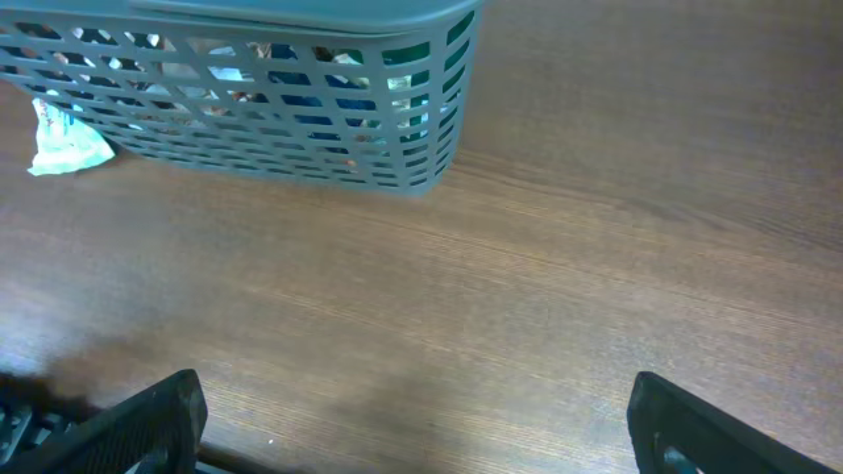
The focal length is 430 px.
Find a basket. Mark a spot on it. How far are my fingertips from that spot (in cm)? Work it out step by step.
Where the fingertips would meet: pixel (416, 392), depth ≈ 9.5 cm
Basket: pixel (308, 96), depth ≈ 27.7 cm
Forward = object depth - fingertip depth = 27.7 - 9.5 = 18.2 cm
Right of the fingertips ≈ -7.1 cm
Down from the fingertips ≈ -12.5 cm
Distance = √(forward² + right² + down²) = √(18.2² + (-7.1)² + (-12.5)²) = 23.2 cm
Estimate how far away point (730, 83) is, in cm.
46.5
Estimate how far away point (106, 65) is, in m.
0.27
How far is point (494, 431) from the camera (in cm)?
36.9
